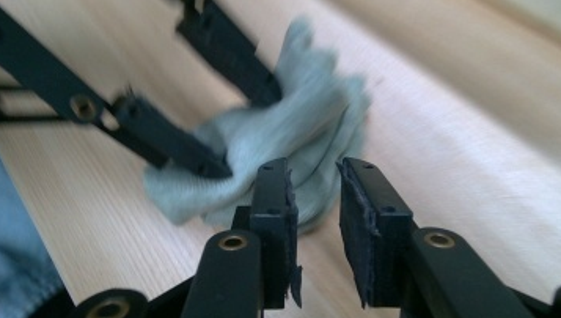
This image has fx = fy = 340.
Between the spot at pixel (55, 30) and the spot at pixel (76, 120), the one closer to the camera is the spot at pixel (76, 120).
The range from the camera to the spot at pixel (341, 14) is 6.3 inches.
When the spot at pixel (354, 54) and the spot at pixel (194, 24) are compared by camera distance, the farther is the spot at pixel (354, 54).
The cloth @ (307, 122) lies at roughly 4.0 inches from the camera.
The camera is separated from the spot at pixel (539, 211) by 4.6 inches.
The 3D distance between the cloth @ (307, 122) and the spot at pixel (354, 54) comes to 2.6 inches.
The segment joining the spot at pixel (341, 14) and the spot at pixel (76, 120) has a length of 4.9 inches.
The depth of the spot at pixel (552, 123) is 4.9 inches.
